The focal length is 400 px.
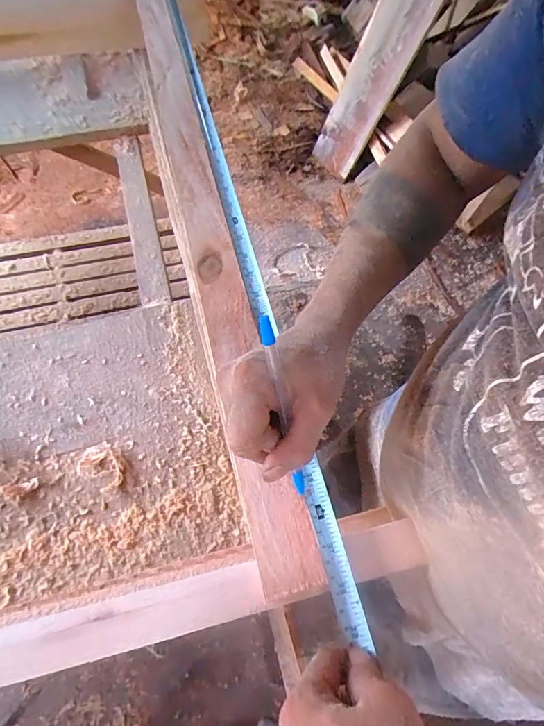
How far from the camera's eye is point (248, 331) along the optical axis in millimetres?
364

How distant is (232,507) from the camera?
42.3cm

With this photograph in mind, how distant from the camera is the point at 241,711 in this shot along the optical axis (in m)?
0.952

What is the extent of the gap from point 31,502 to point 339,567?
34.6cm

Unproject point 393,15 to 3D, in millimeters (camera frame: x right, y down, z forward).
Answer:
(431, -1229, 1408)

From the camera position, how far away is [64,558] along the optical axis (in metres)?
0.403

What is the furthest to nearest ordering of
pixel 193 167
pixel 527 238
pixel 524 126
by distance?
pixel 193 167 > pixel 524 126 > pixel 527 238

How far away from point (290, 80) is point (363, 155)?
0.788 m

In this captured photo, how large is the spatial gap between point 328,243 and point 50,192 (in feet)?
4.134

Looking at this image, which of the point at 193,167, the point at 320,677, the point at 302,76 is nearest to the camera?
the point at 320,677

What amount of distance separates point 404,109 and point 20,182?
170.9cm

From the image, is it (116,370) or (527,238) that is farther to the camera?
(116,370)

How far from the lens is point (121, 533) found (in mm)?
413

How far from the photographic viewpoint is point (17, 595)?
0.385 m

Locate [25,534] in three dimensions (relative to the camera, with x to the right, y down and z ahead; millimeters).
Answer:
(-257, 179, 415)

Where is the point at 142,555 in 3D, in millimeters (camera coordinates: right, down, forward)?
(-131, 194, 402)

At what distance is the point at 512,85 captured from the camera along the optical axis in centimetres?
25.5

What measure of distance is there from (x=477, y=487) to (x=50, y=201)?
2.040 m

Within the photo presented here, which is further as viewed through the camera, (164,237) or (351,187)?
(351,187)

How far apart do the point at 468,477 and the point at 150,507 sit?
0.323m

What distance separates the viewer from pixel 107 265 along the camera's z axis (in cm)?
101.8

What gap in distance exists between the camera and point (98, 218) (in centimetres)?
171.8

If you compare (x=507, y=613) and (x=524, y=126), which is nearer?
(x=507, y=613)
